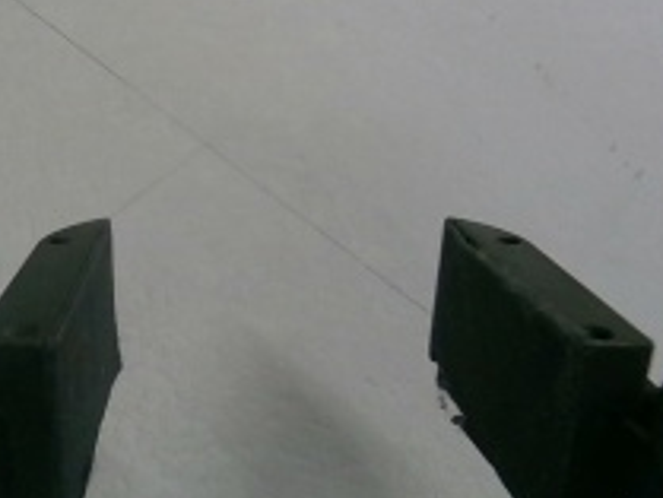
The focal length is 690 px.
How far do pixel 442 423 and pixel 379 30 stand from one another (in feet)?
0.377

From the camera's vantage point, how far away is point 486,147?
0.183 m

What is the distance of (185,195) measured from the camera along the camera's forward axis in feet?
0.520

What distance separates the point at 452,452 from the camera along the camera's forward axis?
138 millimetres

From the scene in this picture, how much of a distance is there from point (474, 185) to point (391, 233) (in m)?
0.027

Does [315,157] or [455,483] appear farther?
[315,157]

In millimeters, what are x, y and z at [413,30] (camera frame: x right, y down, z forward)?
(23, -63, 204)

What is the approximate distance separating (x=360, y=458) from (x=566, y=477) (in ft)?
0.202

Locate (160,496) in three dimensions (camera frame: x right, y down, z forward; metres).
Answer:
(-0.031, 0.045, 0.122)

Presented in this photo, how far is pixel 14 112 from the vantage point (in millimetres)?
163

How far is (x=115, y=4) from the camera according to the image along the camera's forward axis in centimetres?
19.0

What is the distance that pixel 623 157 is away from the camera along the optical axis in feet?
0.621

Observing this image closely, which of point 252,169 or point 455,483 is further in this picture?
point 252,169

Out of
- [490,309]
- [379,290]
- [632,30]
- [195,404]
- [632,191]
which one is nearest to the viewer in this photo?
[490,309]

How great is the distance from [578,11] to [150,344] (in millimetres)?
165

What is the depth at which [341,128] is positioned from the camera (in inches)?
7.02

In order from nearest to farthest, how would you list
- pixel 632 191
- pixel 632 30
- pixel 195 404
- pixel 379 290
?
pixel 195 404
pixel 379 290
pixel 632 191
pixel 632 30

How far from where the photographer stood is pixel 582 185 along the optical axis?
0.181 meters

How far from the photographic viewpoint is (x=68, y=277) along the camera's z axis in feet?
0.256

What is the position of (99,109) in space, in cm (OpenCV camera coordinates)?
(-5.9, -3.6, 16.8)

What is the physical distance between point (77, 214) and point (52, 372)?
0.092 meters

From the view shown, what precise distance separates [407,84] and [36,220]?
10.4 cm

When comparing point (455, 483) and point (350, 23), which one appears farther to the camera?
point (350, 23)
